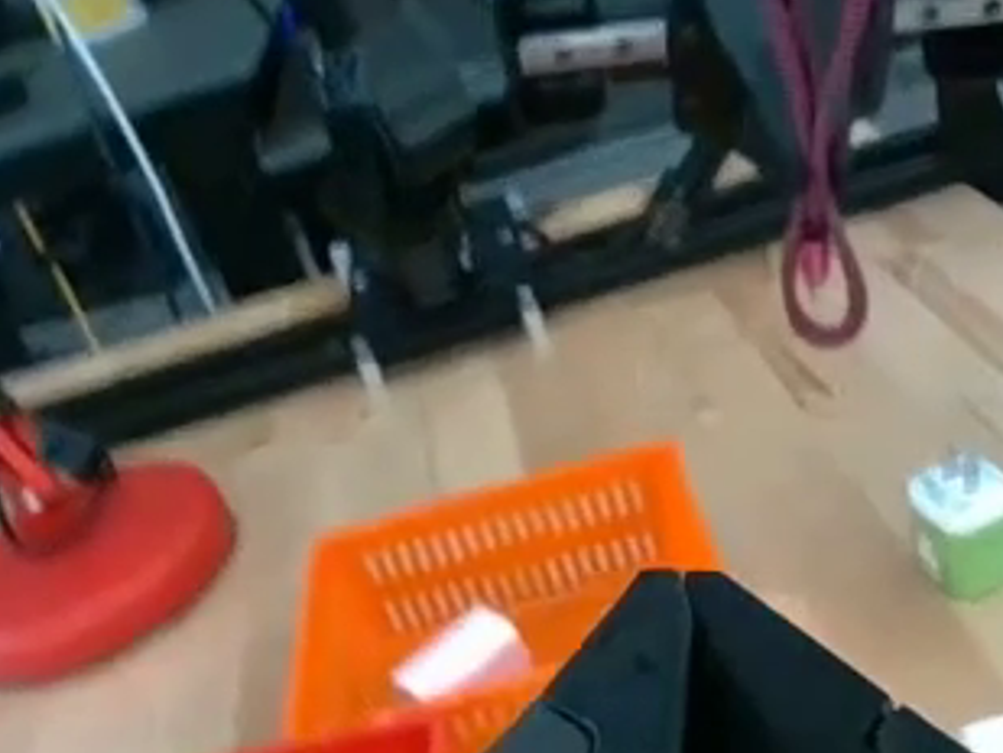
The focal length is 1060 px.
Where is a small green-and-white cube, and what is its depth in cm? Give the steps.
Position in the image: (965, 524)
Edge pixels: (955, 455), (988, 594)
Size in pixels = sqrt((988 - 955)^2 + (594 - 455)^2) = 143 px
Physical size: about 5.3 cm
Depth = focal length * physical size / size in pixels = 1060 * 5.3 / 143 = 39.3 cm
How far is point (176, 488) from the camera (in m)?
0.554
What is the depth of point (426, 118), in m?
0.574
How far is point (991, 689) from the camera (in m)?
0.356
